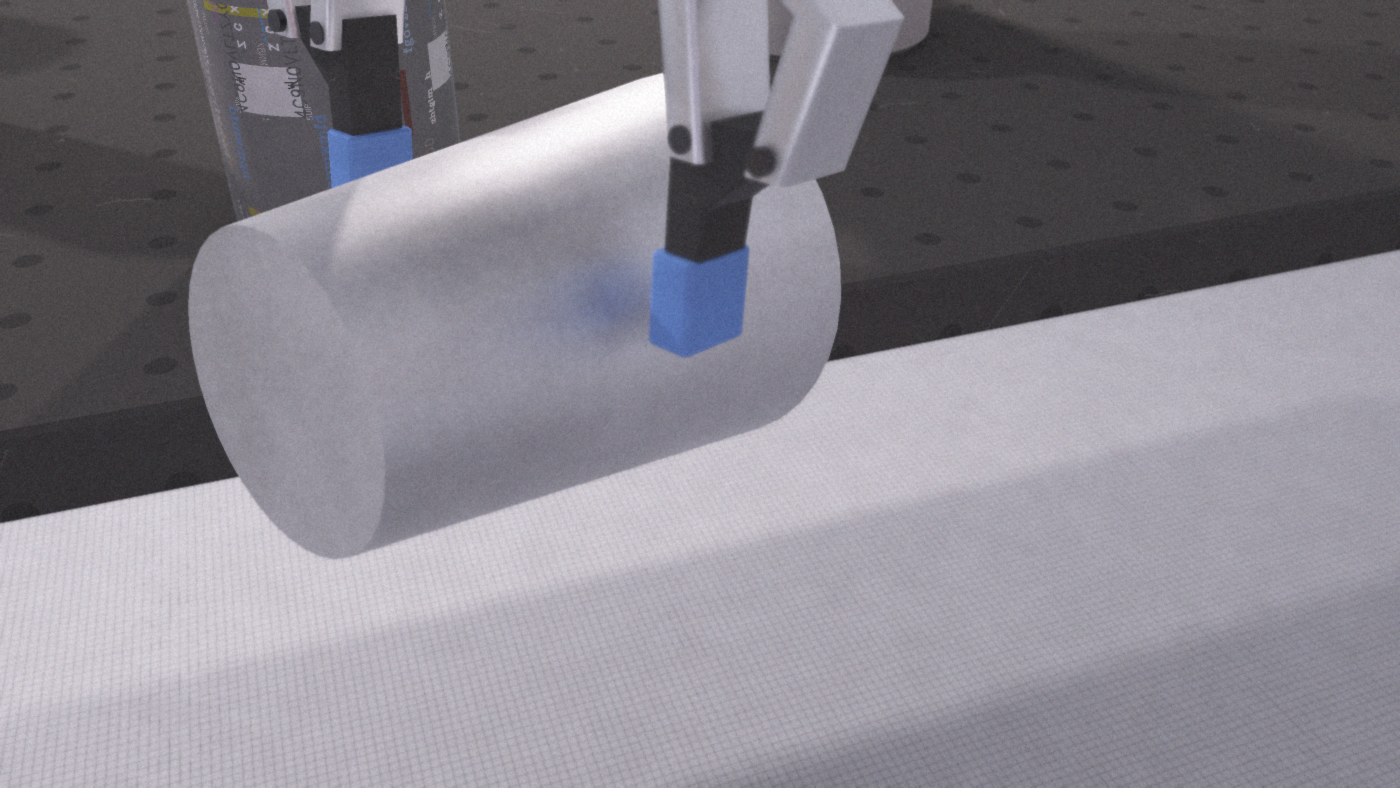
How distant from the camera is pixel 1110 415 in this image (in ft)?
6.282

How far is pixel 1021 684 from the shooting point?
143.0 cm

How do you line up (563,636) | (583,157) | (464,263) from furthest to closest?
(563,636)
(583,157)
(464,263)

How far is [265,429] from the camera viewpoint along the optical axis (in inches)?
7.94

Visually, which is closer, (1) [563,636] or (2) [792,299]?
(2) [792,299]

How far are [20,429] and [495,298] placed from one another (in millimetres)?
198

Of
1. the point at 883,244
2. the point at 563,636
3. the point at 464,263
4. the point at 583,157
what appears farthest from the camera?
the point at 563,636

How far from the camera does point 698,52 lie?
0.170 meters

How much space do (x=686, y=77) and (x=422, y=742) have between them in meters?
1.296

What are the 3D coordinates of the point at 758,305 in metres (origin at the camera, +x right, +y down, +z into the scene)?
(0.011, -0.017, 0.225)

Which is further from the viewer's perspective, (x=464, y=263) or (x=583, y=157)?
(x=583, y=157)

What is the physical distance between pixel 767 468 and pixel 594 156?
1.584 meters

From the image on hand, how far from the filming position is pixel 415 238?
18.7 centimetres

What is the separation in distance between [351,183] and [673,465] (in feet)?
5.229

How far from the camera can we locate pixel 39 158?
46.8 centimetres

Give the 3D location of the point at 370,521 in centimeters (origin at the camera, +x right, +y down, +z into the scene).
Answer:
(-5.3, 2.0, 18.7)

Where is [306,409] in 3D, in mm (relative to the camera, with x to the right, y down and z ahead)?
(-64, 3, 190)

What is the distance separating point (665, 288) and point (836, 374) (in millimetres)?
1834

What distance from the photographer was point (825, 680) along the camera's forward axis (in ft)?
4.697

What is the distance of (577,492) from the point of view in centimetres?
173.1

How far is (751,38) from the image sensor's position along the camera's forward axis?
0.178m

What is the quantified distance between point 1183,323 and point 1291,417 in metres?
0.311
